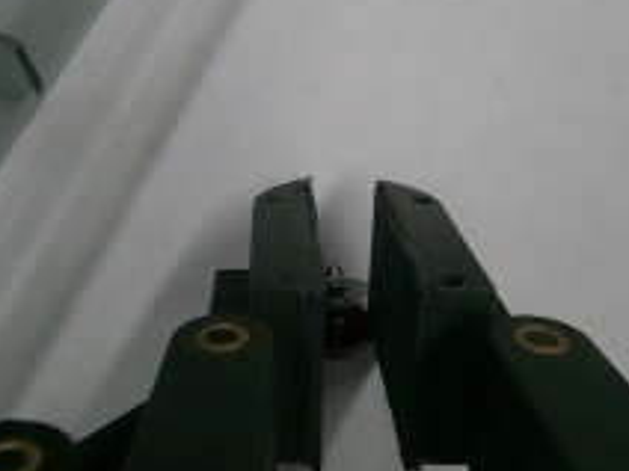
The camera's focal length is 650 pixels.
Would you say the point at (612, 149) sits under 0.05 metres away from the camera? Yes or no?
no
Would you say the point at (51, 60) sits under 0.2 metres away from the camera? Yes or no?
yes
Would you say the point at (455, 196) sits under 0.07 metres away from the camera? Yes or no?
no
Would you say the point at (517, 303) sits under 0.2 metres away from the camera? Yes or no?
yes
